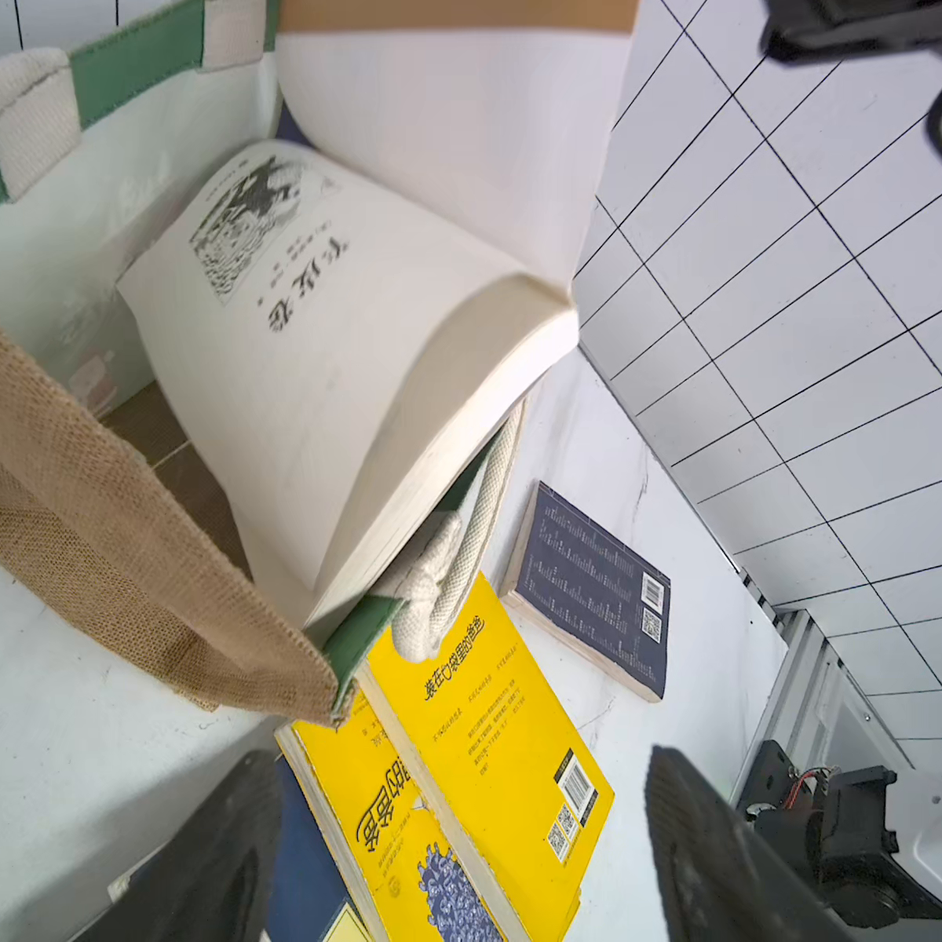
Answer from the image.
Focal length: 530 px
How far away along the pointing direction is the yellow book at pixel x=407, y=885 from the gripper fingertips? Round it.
About 11 cm, forward only.
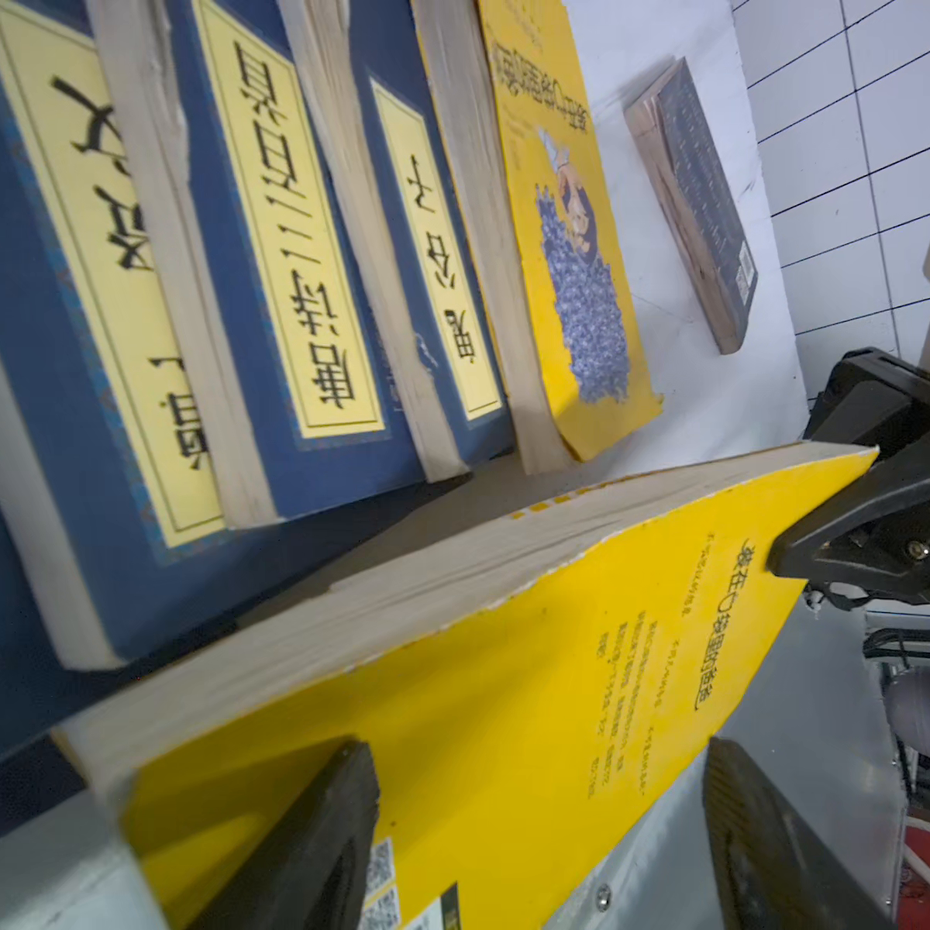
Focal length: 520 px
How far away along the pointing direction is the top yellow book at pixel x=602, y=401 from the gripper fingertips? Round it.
About 15 cm, forward only.
